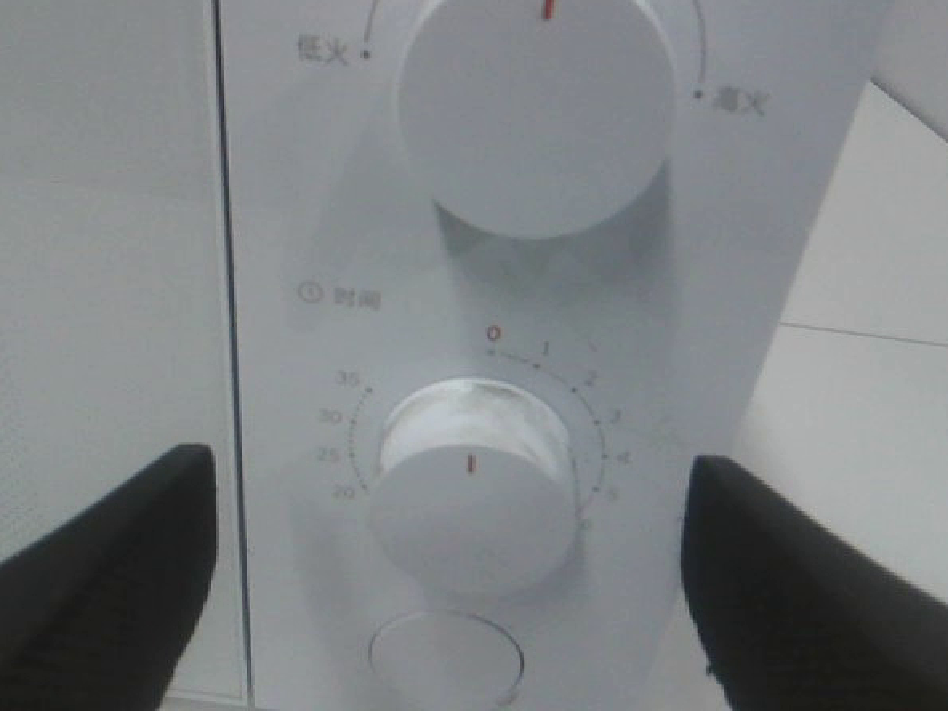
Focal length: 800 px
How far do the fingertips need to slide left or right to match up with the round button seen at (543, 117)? right 1.0cm
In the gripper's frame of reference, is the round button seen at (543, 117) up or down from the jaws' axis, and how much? up 5.8cm
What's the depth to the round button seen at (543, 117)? about 9.9cm
